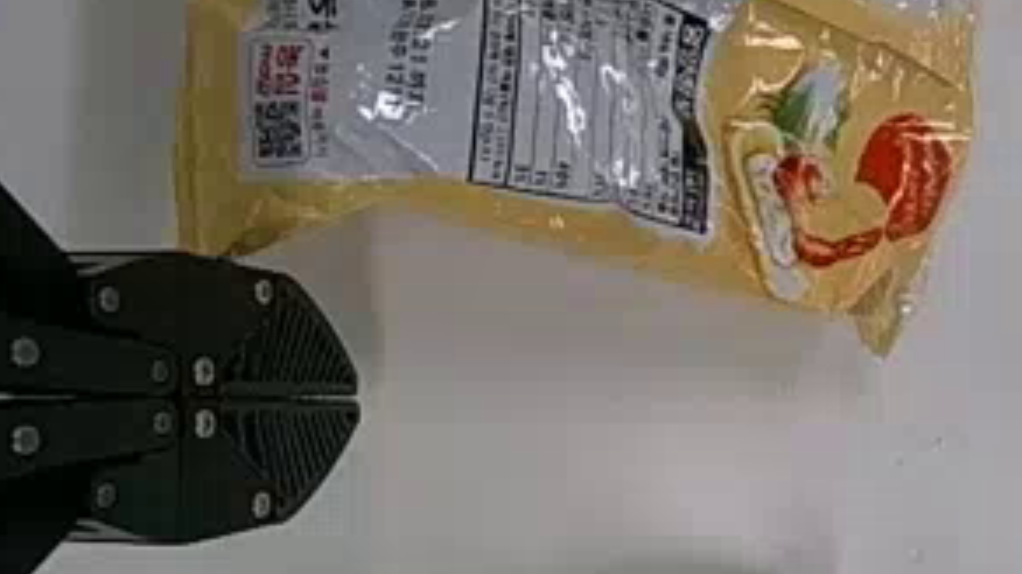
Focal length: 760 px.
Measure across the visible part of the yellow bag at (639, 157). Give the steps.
Physical span ≈ 21.7 cm
Endpoints: (180, 147), (957, 165)
Span in the image = √((957 − 180)² + (165 − 147)²) = 777 px
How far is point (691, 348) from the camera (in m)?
0.268
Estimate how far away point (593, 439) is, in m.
0.254
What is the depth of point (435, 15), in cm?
16.1
